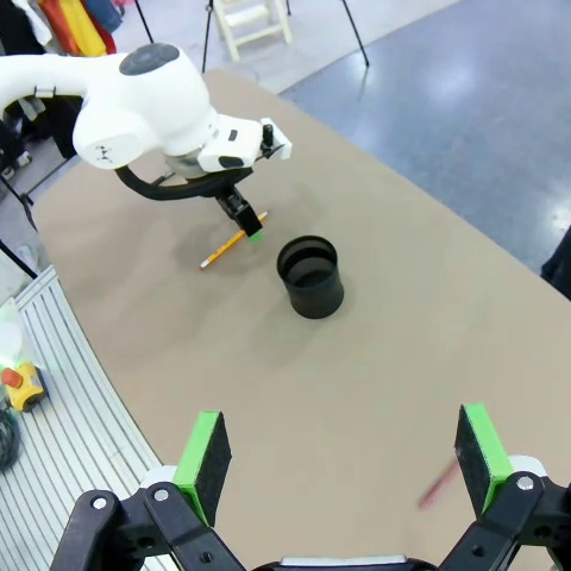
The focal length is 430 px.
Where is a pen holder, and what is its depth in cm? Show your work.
Location: (307, 261)
Endpoints: (302, 237), (317, 318)
Size in pixels = √((317 − 302)² + (318 − 237)²) = 82 px
True size ≈ 11.8 cm
Distance from the camera = focal length × true size ÷ size in pixels = 430 × 11.8 ÷ 82 = 61.9 cm
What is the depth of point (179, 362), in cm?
62.8
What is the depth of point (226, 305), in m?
0.664
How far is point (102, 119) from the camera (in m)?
0.417
